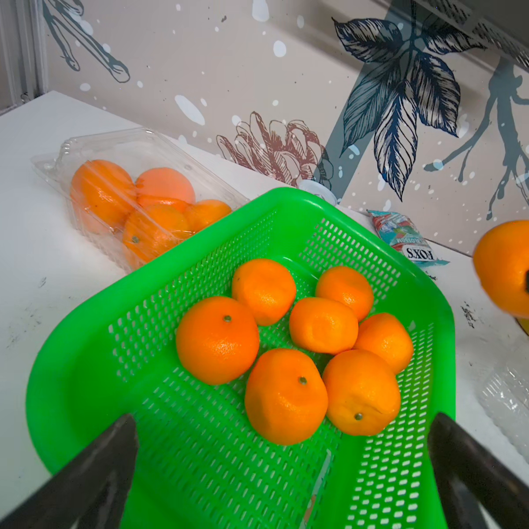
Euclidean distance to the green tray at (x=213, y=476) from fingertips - 188 mm
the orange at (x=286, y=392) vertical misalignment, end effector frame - down 115 mm
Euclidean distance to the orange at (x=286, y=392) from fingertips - 160 mm
